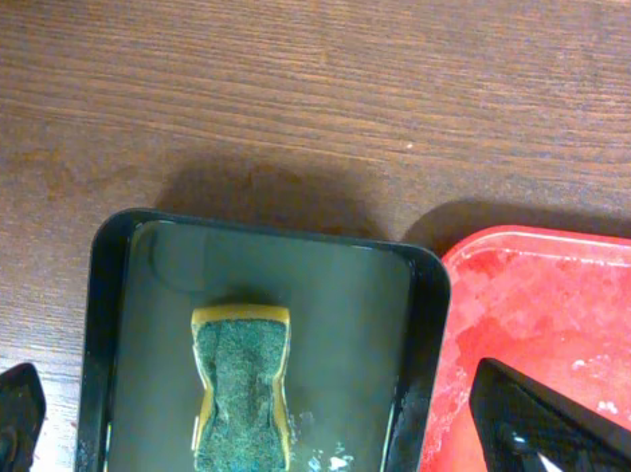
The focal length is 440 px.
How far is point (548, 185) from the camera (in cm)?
26.1
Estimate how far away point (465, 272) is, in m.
0.26
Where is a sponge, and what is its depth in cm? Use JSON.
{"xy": [239, 330], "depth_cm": 23.8}
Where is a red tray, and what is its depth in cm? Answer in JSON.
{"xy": [571, 302], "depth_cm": 26.4}
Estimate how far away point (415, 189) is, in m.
0.26
